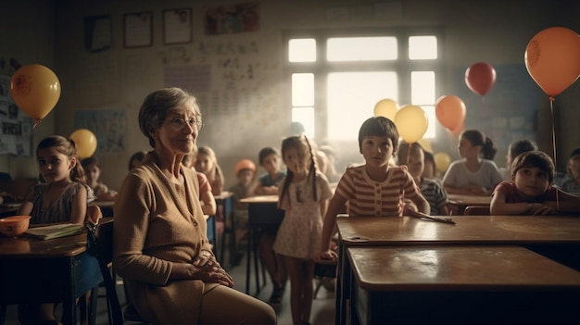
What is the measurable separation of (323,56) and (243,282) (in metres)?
3.20

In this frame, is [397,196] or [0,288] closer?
[0,288]

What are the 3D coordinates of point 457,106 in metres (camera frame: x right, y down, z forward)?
(1.74, -0.59, 4.34)

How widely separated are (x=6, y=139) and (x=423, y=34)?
5.22m

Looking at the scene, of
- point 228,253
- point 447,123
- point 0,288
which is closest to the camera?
point 0,288

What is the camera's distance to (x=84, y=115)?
19.1ft

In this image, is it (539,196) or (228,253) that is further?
(228,253)

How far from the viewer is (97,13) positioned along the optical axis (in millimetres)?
5777

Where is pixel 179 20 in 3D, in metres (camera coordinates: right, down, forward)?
(-1.49, -1.90, 5.59)

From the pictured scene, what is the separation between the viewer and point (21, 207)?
6.65 ft

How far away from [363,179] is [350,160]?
3483mm

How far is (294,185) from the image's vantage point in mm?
2756

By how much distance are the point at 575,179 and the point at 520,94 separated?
2129 mm

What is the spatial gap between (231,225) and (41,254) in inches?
123

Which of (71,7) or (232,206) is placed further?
(71,7)

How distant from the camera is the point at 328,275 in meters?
2.34

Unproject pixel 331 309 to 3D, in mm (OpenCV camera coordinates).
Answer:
(289, 1033, 2920)

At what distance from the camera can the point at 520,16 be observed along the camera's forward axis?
533 centimetres

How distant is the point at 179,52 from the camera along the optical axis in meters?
5.63

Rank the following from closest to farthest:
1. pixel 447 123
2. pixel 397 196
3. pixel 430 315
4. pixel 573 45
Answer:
pixel 430 315, pixel 397 196, pixel 573 45, pixel 447 123

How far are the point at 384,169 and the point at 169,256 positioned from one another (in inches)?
43.9

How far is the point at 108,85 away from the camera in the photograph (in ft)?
18.9

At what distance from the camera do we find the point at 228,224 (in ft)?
16.1
